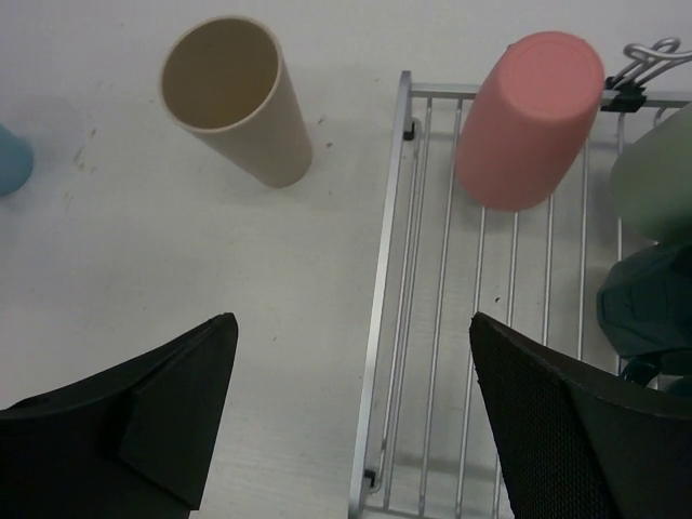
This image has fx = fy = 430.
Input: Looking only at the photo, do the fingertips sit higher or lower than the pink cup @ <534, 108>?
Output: In the photo, the fingertips appear lower than the pink cup @ <534, 108>.
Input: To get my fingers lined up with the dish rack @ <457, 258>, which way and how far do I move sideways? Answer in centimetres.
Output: 8.7 centimetres to the right, roughly.
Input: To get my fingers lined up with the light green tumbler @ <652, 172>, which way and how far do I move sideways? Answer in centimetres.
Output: 17.9 centimetres to the right, roughly.
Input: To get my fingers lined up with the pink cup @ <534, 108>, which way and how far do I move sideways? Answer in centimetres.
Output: 9.1 centimetres to the right, roughly.
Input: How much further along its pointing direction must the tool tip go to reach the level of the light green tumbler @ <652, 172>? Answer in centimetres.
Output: 12.3 centimetres.
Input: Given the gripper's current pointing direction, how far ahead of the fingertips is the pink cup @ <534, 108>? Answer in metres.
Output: Roughly 0.114 metres.
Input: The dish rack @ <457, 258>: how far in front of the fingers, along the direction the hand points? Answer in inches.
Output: Roughly 5.9 inches.
